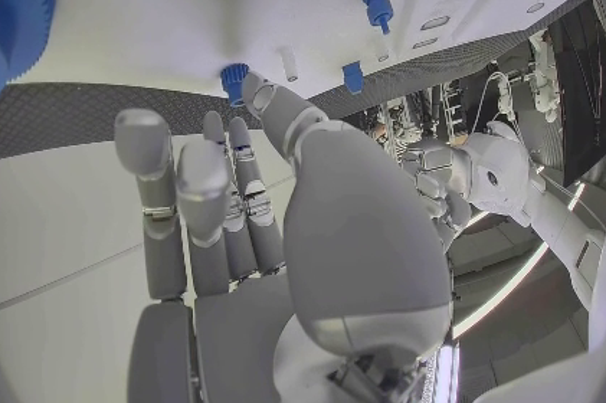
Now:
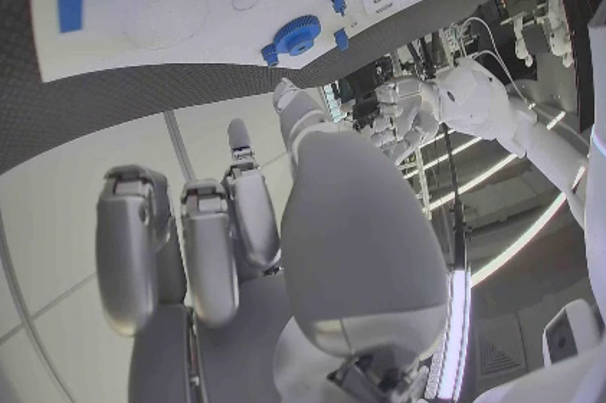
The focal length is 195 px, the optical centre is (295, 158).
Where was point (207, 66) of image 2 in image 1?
[125, 90]
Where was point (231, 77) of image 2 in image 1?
[176, 109]
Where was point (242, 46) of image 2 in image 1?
[180, 61]
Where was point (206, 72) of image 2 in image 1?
[127, 99]
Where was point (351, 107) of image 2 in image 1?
hidden
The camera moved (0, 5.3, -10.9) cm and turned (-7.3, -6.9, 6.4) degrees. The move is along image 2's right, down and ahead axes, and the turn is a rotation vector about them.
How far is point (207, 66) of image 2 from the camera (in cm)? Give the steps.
In image 1: (125, 90)
Lens distortion: too large to triangulate
Estimated depth ≈ 21.8 cm
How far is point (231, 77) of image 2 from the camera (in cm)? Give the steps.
In image 1: (176, 109)
Lens distortion: too large to triangulate
Estimated depth ≈ 28.4 cm
